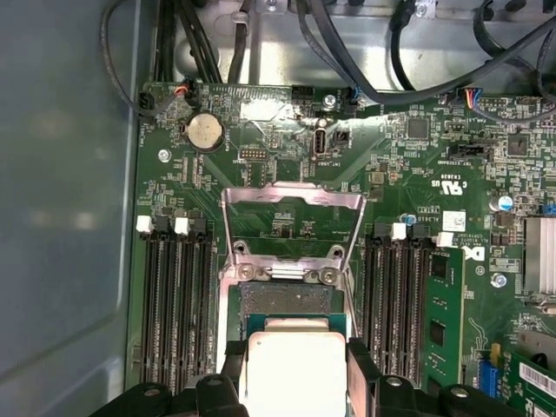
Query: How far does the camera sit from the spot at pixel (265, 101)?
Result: ~20.1 cm
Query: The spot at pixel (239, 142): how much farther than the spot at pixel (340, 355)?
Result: ~5.3 cm
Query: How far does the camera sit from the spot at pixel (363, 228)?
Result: ~19.7 cm
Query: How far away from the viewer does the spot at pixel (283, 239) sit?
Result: ~19.8 cm
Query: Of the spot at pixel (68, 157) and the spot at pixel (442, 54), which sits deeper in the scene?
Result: the spot at pixel (442, 54)
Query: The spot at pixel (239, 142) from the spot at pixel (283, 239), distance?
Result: ~6.1 cm
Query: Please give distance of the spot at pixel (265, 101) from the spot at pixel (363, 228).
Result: ~9.3 cm
